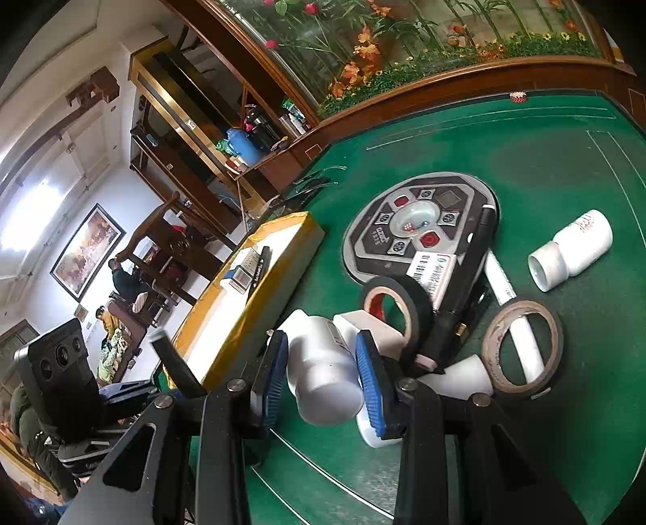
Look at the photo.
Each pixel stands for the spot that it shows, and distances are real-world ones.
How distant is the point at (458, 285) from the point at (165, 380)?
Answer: 486 mm.
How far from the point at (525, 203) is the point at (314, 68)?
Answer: 1477 mm.
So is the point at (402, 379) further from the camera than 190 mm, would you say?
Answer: No.
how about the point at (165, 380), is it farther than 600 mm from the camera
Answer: No.
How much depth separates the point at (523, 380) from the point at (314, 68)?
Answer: 995 mm.
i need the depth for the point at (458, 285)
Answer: 147 mm.
